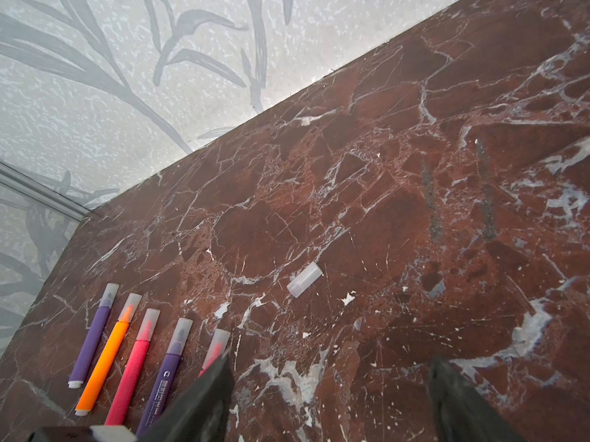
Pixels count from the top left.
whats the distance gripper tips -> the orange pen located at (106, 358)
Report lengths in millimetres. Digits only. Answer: 388
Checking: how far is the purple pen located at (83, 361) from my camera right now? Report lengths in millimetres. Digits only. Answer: 350
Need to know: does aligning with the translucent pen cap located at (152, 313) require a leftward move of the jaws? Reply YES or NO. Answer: YES.
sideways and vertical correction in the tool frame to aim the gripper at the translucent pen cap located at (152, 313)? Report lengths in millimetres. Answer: 230 to the left; 166 down
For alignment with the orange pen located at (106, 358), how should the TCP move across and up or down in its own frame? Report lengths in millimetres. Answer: 286 to the left; 211 down
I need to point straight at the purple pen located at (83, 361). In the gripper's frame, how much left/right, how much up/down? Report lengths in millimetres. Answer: 332 to the left; 230 down
